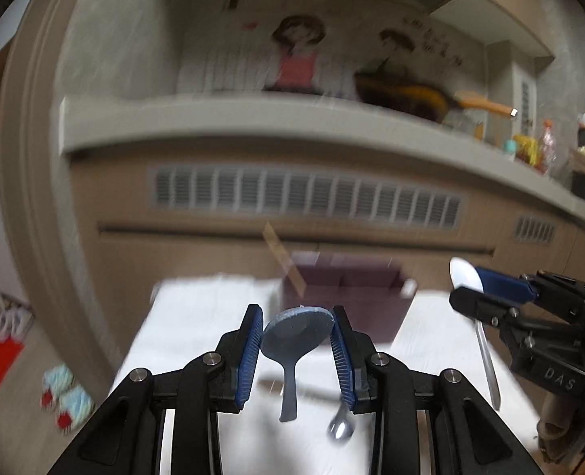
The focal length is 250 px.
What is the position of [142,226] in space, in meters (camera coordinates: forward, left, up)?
(0.390, 0.271, 0.022)

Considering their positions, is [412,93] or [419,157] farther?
[412,93]

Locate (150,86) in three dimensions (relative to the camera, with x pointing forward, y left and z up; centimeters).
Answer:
(56.4, 43.3, 46.6)

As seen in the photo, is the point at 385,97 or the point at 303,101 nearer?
the point at 303,101

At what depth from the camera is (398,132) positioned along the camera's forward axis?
0.325 meters

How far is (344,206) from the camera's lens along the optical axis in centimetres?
39.1

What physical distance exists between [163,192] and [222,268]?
168 millimetres

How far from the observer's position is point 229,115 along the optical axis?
0.307 metres

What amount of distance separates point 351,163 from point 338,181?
35 mm

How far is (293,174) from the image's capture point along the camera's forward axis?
1.208ft

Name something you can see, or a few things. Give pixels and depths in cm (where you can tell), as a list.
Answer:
- white spoon (465, 275)
- metal spoon (340, 427): 20.9 cm
- blue spoon (294, 336): 10.9 cm
- vent (306, 195): 38.2 cm

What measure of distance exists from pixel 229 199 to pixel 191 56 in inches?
30.25

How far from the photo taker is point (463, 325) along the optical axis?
0.364m

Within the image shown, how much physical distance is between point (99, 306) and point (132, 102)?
1.762ft

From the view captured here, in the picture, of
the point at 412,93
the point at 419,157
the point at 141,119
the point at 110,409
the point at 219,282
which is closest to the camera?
the point at 110,409

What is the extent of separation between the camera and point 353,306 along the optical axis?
11.48 inches

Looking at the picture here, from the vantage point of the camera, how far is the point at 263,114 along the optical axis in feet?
1.016

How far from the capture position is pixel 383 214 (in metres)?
0.399
